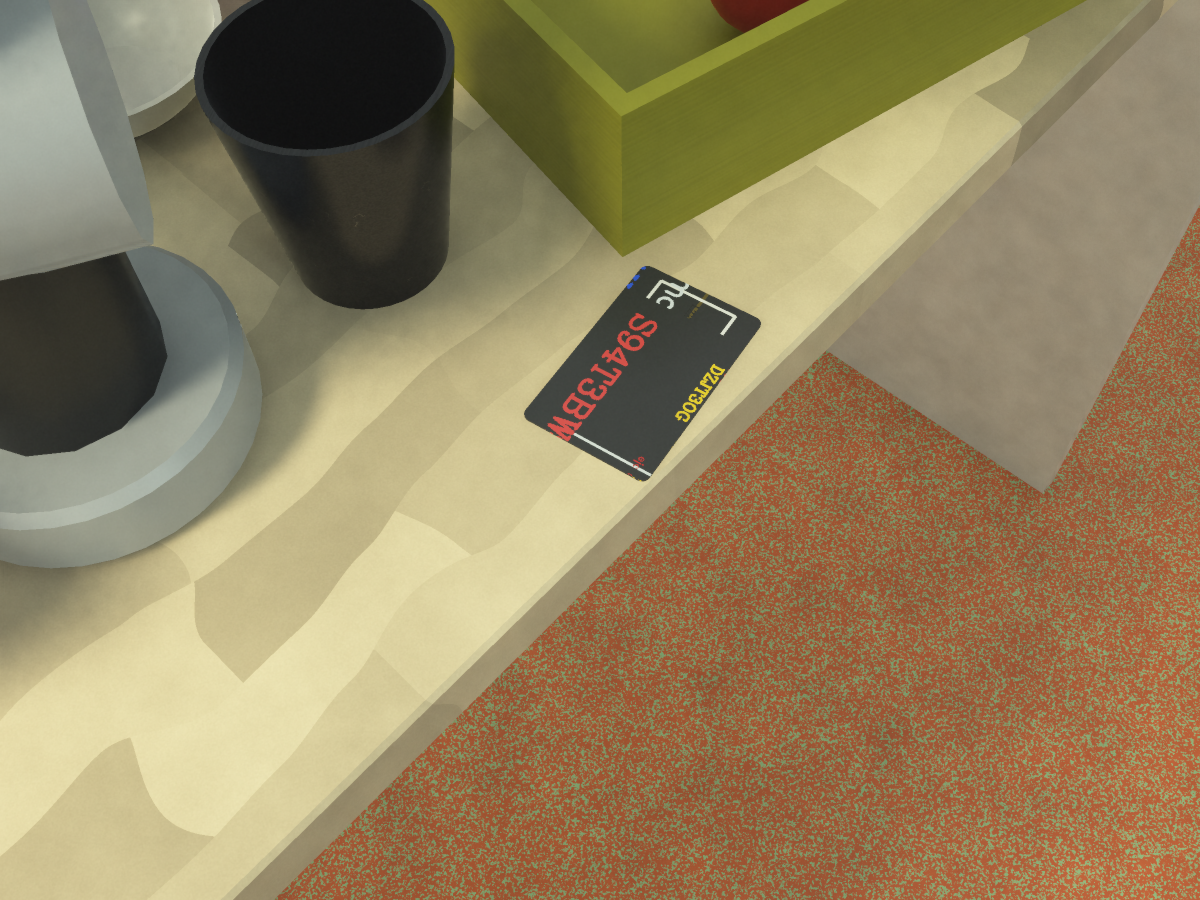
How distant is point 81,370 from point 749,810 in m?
0.924

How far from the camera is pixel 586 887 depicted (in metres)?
1.174

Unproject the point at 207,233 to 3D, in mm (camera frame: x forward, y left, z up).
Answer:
(533, 160, 88)

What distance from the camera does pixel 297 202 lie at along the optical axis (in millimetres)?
448

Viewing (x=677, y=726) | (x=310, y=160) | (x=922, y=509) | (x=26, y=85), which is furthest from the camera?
(x=922, y=509)

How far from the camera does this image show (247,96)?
476 mm

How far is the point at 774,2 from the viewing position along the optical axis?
0.546m

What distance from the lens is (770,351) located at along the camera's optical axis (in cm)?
49.6

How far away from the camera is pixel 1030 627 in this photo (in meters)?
1.300

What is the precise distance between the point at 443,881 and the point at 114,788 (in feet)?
2.687

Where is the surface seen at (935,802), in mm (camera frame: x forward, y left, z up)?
(1208, -310, -325)

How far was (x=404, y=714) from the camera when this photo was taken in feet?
1.383

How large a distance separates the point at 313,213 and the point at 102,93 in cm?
9.5

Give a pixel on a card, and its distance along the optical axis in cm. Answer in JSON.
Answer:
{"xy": [643, 372], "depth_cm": 49.1}

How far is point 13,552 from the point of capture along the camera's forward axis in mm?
440

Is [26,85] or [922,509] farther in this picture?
[922,509]

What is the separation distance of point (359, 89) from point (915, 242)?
0.758ft

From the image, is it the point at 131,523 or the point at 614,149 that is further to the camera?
the point at 614,149
